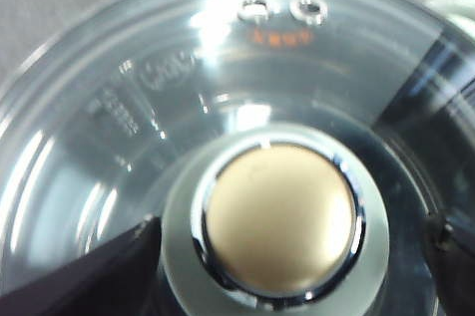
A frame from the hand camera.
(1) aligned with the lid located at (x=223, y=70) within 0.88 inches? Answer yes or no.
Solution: no
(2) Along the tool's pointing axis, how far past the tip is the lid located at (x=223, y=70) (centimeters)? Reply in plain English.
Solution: To be level with the lid located at (x=223, y=70), the gripper must still advance 11.2 centimeters.
